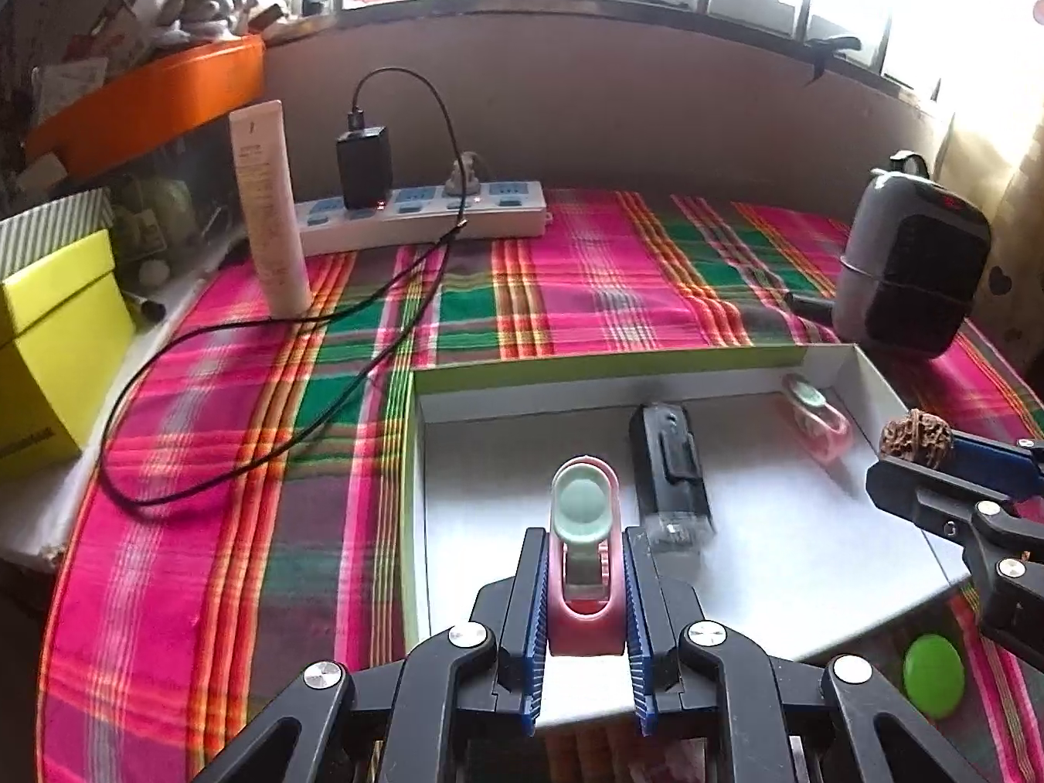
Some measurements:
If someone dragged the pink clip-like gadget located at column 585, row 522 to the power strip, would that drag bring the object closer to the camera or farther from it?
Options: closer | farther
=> farther
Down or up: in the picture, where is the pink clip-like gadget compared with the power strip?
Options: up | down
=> down
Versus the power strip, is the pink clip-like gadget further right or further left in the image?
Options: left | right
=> right
